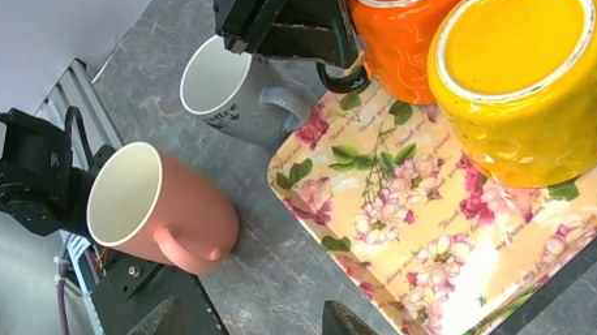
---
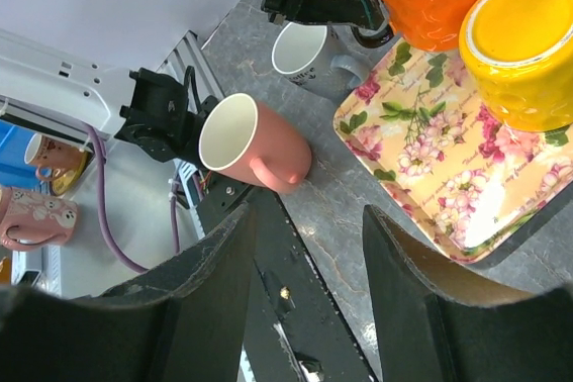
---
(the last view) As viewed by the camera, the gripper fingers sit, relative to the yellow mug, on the left.
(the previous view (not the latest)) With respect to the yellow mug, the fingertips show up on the left side of the frame.
